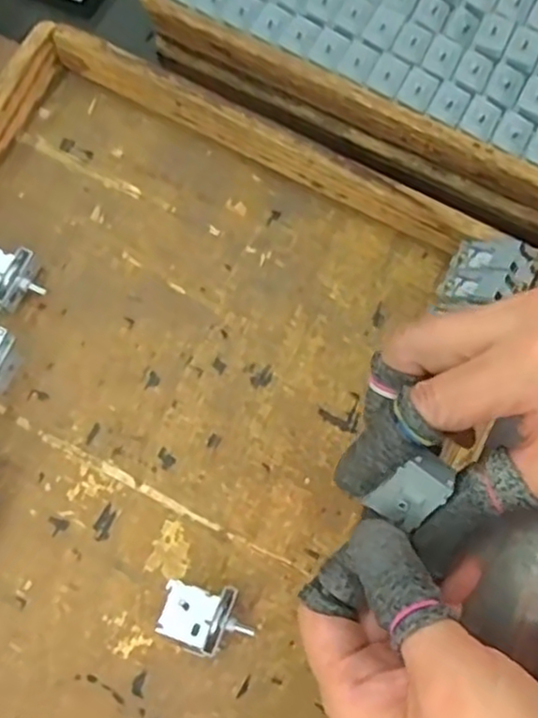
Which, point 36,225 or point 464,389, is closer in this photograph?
point 464,389

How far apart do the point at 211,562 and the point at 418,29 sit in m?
0.385

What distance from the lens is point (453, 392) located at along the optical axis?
9.78 inches

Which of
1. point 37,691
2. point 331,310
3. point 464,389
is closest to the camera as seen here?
point 464,389

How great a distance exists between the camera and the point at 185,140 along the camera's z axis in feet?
1.684

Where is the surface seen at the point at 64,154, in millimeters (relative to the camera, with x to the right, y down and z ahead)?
(-143, -143, 512)

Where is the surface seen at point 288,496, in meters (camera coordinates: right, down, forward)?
(0.012, 0.088, 0.447)

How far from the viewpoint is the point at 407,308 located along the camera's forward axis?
48.2 centimetres

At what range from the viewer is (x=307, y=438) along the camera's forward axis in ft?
1.503

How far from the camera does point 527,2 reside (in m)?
0.492

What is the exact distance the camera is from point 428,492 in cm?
26.7

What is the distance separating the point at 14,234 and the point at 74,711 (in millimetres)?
308

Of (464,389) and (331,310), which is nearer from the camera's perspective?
(464,389)

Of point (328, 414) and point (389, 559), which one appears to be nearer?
point (389, 559)

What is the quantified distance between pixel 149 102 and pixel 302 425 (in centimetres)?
25.5

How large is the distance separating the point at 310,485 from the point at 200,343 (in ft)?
0.394

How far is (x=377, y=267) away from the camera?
491 mm

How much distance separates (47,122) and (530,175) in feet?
1.103

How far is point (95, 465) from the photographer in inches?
17.87

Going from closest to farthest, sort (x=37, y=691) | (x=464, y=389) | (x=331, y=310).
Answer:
(x=464, y=389), (x=37, y=691), (x=331, y=310)

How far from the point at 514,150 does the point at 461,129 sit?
3.7cm

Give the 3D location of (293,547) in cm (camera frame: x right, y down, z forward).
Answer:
(1.6, 11.8, 43.6)

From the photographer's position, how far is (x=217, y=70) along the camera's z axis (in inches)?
21.41
